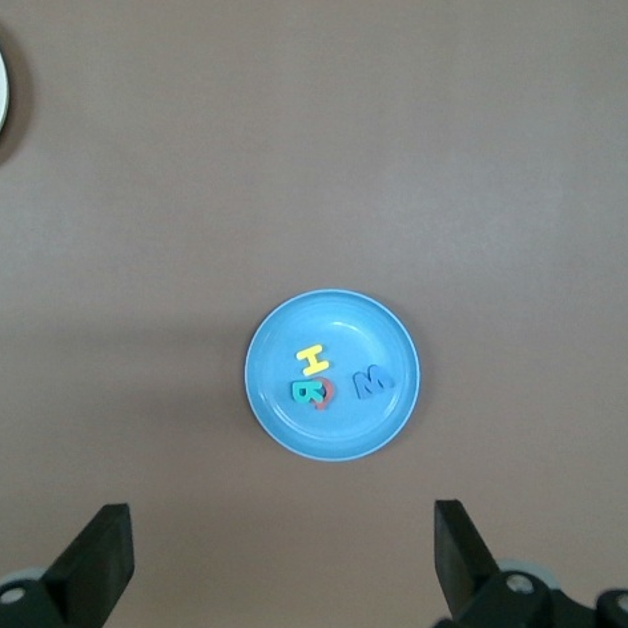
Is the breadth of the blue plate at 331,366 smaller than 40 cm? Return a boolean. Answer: True
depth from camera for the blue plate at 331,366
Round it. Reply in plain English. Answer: From where the picture was taken, the blue plate at 331,366 is about 60 cm away.
